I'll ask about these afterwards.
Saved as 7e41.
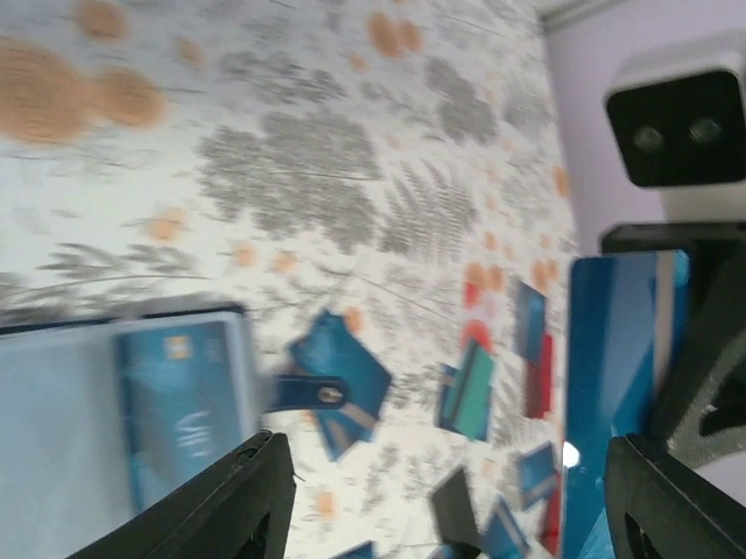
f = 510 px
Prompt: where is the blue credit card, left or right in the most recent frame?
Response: left

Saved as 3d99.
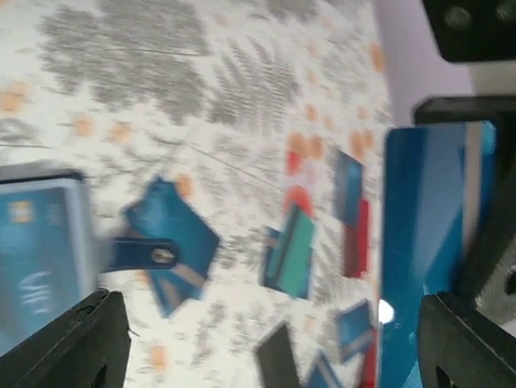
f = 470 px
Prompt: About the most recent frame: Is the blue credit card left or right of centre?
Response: left

